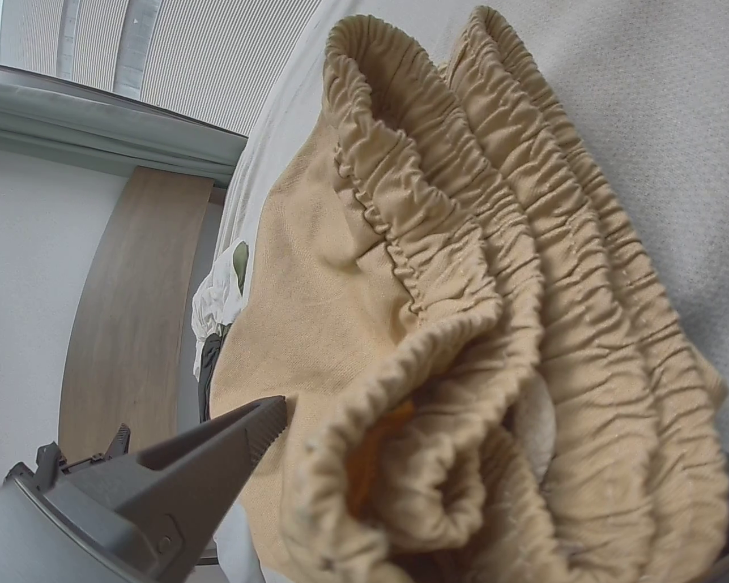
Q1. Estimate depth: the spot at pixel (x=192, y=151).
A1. Looks like 44.3 inches.

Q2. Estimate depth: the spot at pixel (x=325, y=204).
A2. Looks like 4.7 inches.

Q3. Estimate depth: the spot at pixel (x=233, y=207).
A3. Looks like 32.5 inches.

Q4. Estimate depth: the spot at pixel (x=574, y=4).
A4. Looks like 2.0 inches.

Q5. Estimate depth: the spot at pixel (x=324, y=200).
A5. Looks like 4.8 inches.

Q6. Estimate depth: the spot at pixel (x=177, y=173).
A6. Looks like 48.0 inches.

